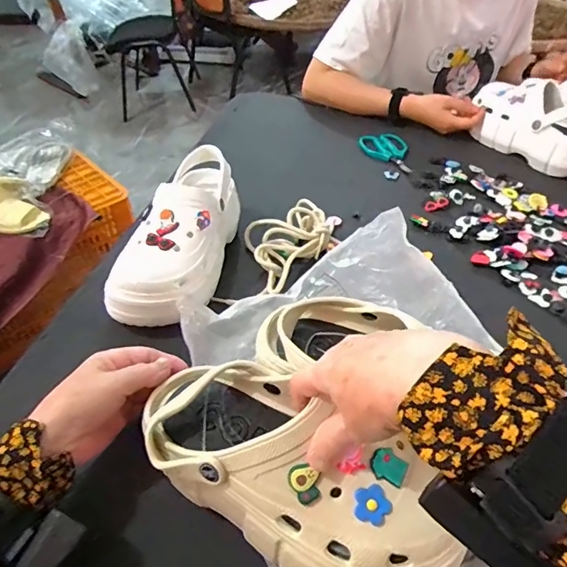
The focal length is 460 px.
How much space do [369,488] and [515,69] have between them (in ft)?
3.855

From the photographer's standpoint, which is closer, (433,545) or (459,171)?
(433,545)

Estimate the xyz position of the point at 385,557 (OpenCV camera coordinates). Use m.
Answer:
(0.066, 0.177, 0.302)

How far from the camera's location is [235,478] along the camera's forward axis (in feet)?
1.083

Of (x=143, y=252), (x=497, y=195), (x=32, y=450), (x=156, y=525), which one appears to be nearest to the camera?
(x=32, y=450)

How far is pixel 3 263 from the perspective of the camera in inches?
50.90

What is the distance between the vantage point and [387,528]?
12.02 inches

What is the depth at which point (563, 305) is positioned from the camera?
556 millimetres

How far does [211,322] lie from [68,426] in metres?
0.182

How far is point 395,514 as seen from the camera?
12.09 inches

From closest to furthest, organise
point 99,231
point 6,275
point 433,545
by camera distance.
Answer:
point 433,545, point 6,275, point 99,231

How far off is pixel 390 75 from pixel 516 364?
934mm

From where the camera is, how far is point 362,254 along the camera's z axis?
553 mm

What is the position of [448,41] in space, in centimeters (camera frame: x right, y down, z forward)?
(35.9, -52.7, 97.7)

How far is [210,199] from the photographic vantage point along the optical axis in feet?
1.785

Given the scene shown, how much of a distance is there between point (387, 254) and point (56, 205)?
1233 mm

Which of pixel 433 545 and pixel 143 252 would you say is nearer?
pixel 433 545

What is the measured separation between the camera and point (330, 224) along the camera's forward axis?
0.667m

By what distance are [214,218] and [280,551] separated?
0.358m

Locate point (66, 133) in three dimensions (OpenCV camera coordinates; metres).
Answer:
(-0.744, -0.518, 1.575)

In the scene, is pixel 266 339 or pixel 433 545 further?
pixel 266 339

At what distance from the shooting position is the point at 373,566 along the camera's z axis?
30.2 cm

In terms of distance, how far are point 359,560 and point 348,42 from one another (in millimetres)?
923
